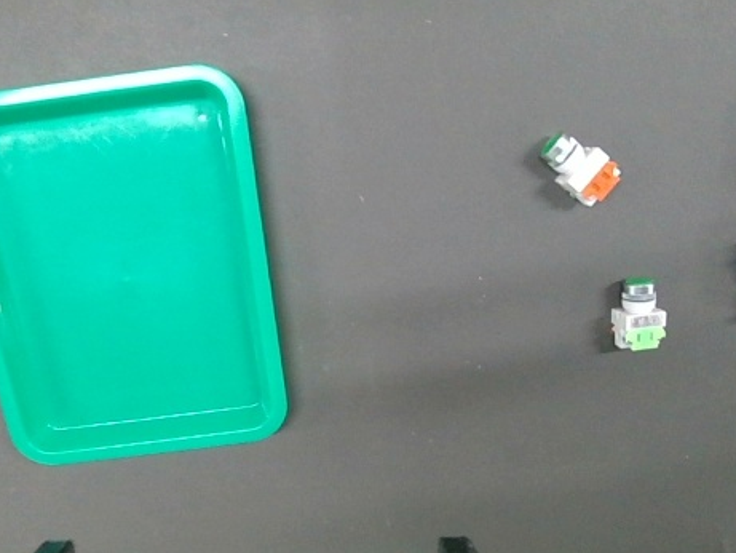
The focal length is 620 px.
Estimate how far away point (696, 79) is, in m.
0.52
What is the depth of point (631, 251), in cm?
56.8
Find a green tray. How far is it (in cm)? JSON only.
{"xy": [99, 198], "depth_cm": 54.5}
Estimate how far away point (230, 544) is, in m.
0.66
